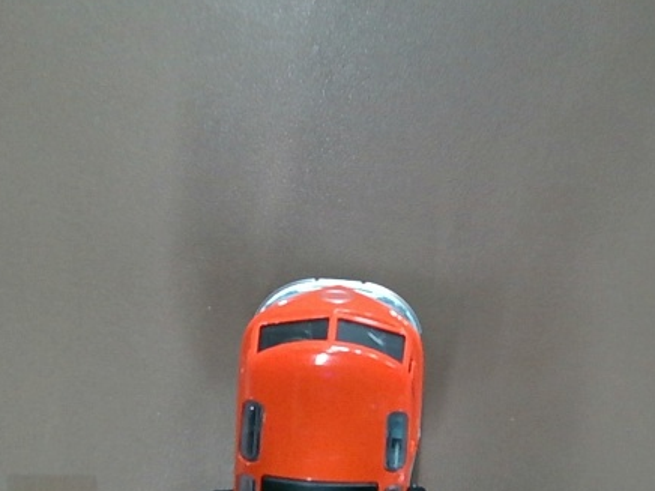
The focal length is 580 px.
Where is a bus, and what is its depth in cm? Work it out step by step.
Position in the image: (331, 350)
Edge pixels: (235, 464), (412, 473)
Size in the image = √((412 - 235)² + (473 - 464)²) = 177 px
Physical size ≈ 4.3 cm
Depth = focal length × physical size / size in the image = 580 × 4.3 / 177 = 14.1 cm
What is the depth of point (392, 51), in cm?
16.9
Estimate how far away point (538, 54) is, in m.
0.17
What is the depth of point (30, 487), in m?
0.19
